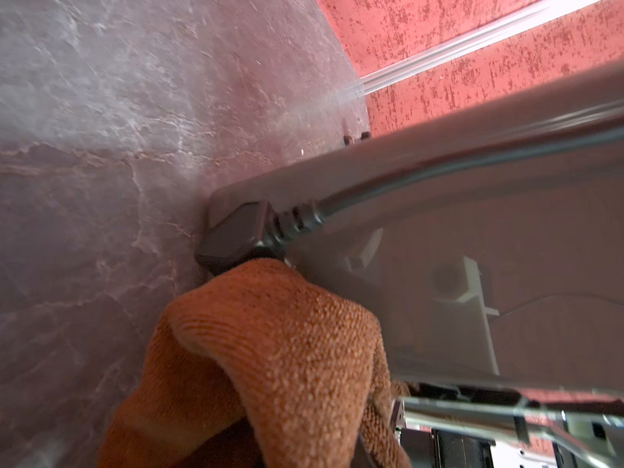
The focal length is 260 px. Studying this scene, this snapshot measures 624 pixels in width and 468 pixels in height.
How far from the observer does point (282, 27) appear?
12.44 inches

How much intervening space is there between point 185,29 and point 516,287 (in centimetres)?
23.4

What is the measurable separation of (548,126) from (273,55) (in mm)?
278

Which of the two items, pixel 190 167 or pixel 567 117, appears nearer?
pixel 567 117

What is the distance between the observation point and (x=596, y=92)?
0.078 metres

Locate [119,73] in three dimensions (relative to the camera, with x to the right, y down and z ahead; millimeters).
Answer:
(-99, -78, 134)

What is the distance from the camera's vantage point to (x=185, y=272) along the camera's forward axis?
6.05 inches

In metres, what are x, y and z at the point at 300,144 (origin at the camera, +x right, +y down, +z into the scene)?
(-0.014, -0.102, 0.320)

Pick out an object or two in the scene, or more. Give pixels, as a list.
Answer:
- orange-brown cloth (283,344)

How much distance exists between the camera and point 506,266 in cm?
9.6

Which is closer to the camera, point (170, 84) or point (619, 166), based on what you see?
point (619, 166)

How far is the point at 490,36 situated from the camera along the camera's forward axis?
2.118ft

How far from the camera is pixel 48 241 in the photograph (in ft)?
0.332

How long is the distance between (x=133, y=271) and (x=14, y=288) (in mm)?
40

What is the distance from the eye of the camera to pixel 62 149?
0.109m

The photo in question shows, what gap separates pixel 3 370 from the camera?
87 mm

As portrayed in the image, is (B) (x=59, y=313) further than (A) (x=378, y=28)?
No

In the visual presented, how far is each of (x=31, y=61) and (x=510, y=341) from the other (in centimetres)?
21.4
